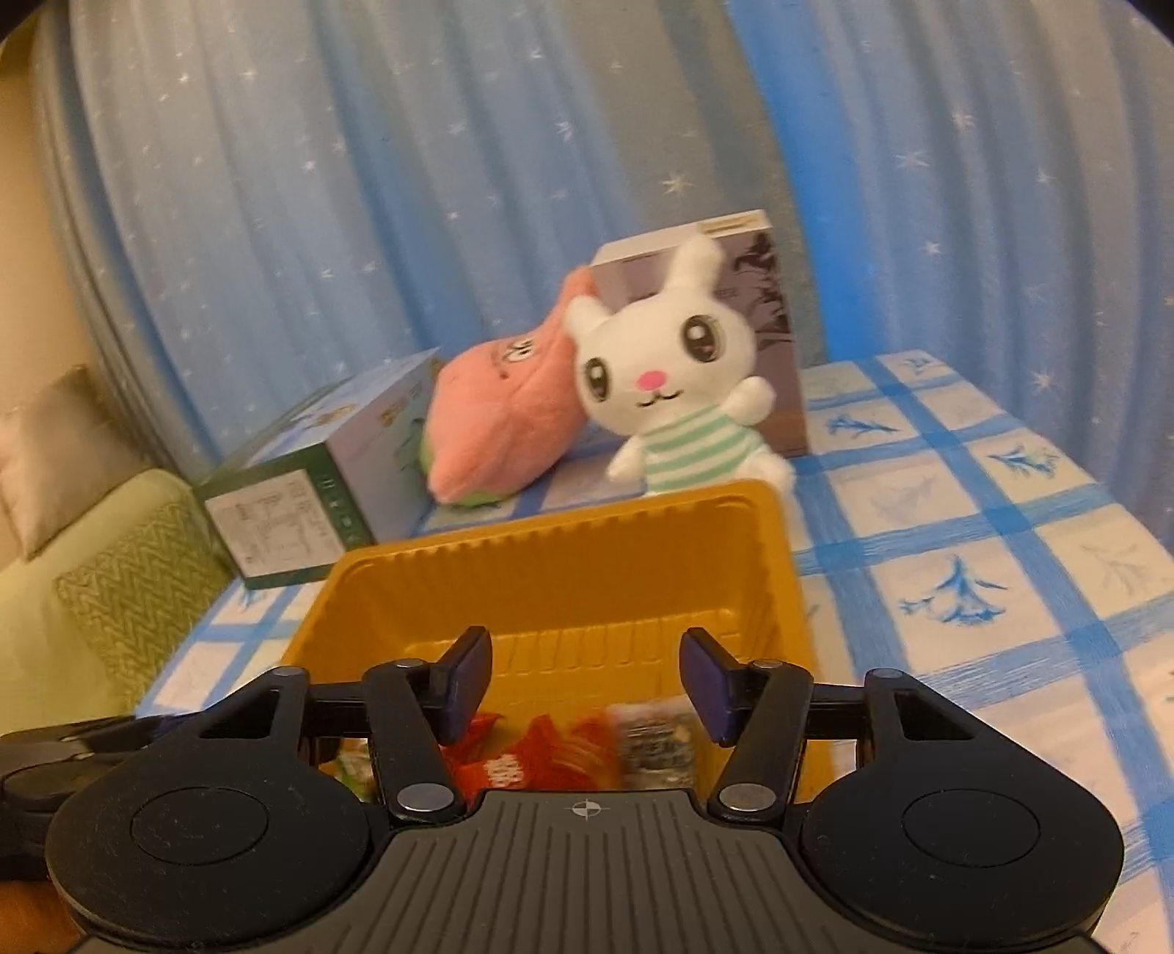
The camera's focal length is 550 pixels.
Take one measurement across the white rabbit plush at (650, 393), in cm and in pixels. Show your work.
Actual size ≈ 11.7 cm
Edge pixels: (589, 415), (755, 358)
Apparent size = √((755 - 589)² + (415 - 358)²) = 176 px
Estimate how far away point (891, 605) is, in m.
0.263
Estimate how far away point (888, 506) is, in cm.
32.9
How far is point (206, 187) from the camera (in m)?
0.713
